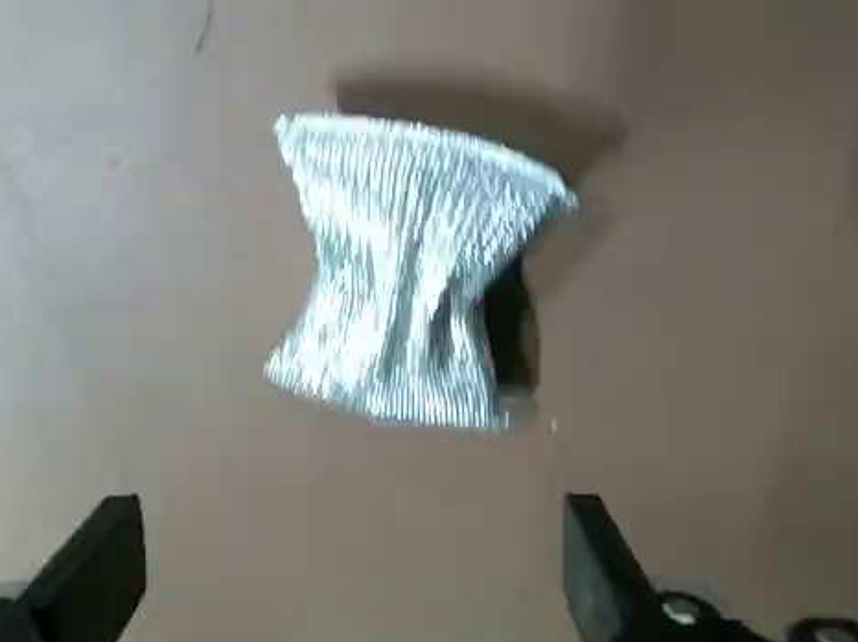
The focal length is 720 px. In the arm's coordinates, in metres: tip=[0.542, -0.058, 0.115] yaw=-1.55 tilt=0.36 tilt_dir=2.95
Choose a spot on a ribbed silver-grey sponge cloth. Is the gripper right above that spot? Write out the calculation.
Ribbed silver-grey sponge cloth: at (405, 269)
Going straight down, the gripper lands at: (393, 303)
Offset right in the image ≈ 0.004 m
Offset up in the image ≈ 0.013 m
Image right, in the arm's axes = (cos(yaw), sin(yaw)) = (cos(-1.55), sin(-1.55)) = (0.021, -1.000)
Image up, in the arm's axes = (-sin(yaw), cos(yaw)) = (1.000, 0.021)
Move = offset right × image right + offset up × image up = 0.004 × (0.021, -1.000) + 0.013 × (1.000, 0.021) = (0.013, -0.004) m
Goal = tip + move = (0.542, -0.058) + (0.013, -0.004) = (0.555, -0.062) m
Distance to move = √(0.013² + (-0.004)²) = 0.014 m
Lined up (within 0.02 m)? 0.014 < 0.02, so yes
